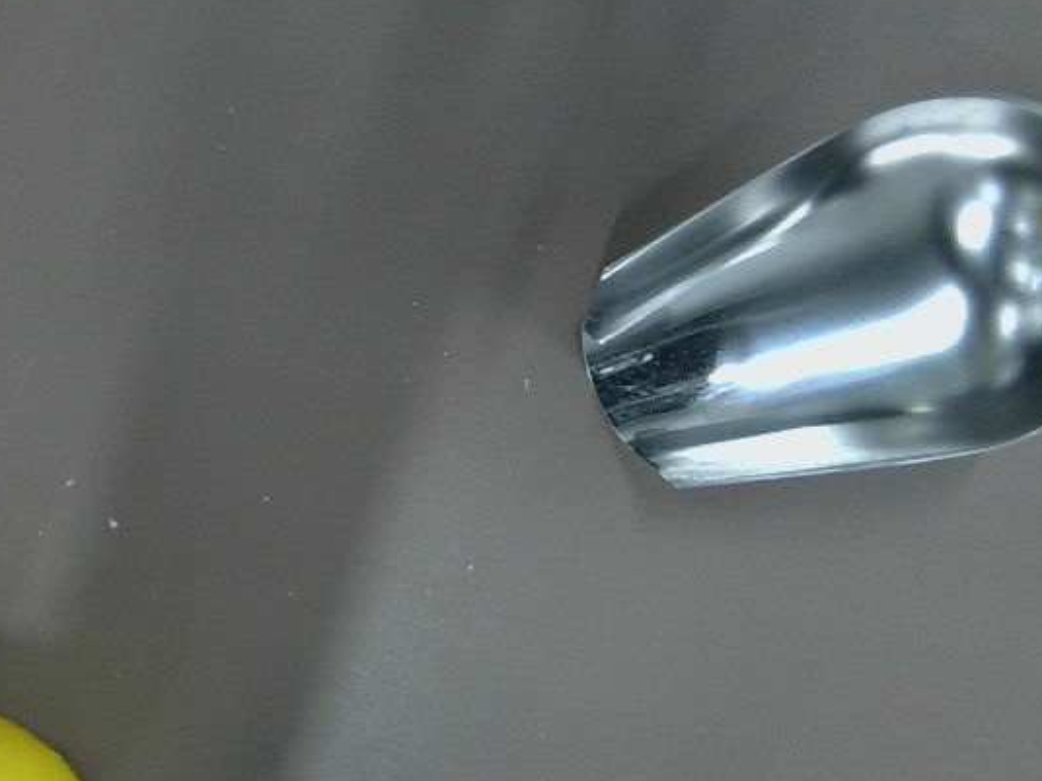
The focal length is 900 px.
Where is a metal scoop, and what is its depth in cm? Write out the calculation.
Location: (885, 304)
Endpoints: (829, 138), (863, 465)
Apparent span = sqrt((863 - 829)^2 + (465 - 138)^2) = 329 px
True span ≈ 9.8 cm
Depth = focal length * true span / apparent span = 900 * 9.8 / 329 = 26.8 cm
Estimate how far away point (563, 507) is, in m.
0.291
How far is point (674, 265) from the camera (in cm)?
27.3
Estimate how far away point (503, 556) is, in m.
0.293
